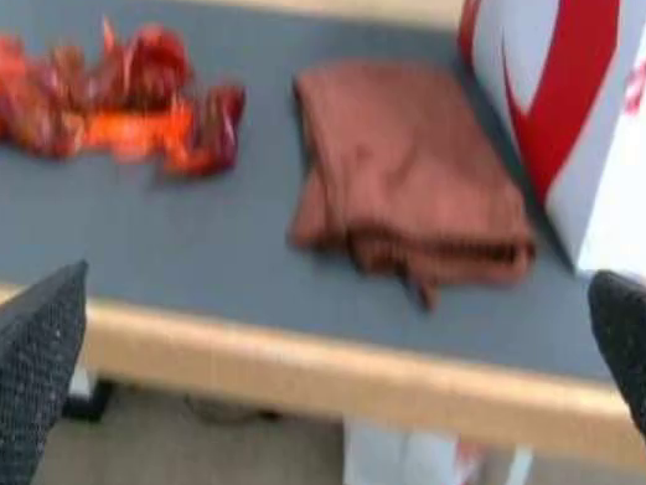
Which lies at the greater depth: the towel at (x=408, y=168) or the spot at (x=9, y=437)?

towel at (x=408, y=168)

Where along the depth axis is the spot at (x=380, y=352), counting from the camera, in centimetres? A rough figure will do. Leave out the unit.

26

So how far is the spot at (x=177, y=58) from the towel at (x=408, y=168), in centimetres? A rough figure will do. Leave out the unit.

17

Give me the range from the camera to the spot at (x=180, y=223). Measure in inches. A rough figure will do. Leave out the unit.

12

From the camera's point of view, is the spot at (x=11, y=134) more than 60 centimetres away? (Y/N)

N

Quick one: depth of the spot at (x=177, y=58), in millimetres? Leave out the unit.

397

